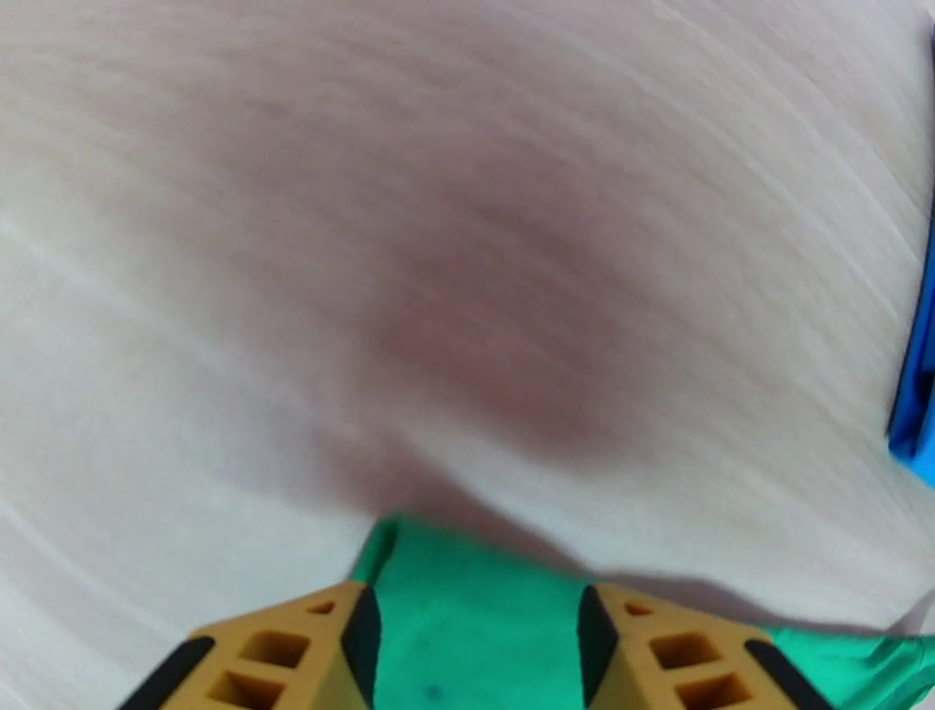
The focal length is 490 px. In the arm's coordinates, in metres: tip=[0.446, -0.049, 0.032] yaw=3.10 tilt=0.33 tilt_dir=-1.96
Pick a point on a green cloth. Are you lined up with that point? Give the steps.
Green cloth: at (478, 623)
Spot straight below the gripper: (472, 548)
Gap right in the picture ≈ 0.002 m
Gap up in the picture ≈ -0.025 m
Picture right, in the arm's axes = (cos(yaw), sin(yaw)) = (cos(3.10), sin(3.10)) = (-0.999, 0.042)
Picture up, in the arm's axes = (-sin(yaw), cos(yaw)) = (-0.042, -0.999)
Move = gap right · picture right + gap up · picture up = 0.002 · (-0.999, 0.042) + (-0.025) · (-0.042, -0.999) = (-0.001, 0.025) m
Target = tip + move = (0.446, -0.049) + (-0.001, 0.025) = (0.445, -0.024) m
Distance to move = √((-0.001)² + 0.025²) = 0.025 m
Lined up (within 0.02 m)? 0.025 ≥ 0.02, so no
